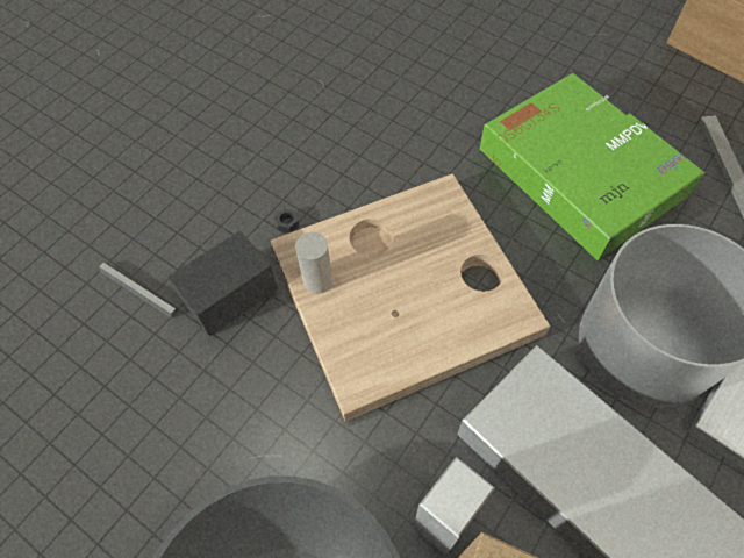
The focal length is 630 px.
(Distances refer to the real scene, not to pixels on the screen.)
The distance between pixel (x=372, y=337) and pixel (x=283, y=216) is 10.4 centimetres.
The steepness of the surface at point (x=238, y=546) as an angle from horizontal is 41 deg.
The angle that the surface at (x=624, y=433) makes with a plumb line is 90 deg.
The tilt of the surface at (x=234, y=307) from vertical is 0 deg.
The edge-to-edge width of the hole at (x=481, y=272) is 2.4 centimetres.
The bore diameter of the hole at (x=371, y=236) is 2.6 centimetres.
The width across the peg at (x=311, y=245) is 1.7 centimetres.
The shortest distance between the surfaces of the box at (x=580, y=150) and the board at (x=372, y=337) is 3.4 centimetres.
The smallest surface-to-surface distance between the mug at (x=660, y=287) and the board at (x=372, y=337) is 1.8 centimetres.
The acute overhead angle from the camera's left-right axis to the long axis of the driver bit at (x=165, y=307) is 33 deg.
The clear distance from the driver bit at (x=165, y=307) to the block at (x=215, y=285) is 0.5 centimetres.
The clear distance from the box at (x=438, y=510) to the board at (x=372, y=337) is 5.1 centimetres.
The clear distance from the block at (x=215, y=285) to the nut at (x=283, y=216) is 2.4 centimetres.
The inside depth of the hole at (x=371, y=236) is 0.9 centimetres.
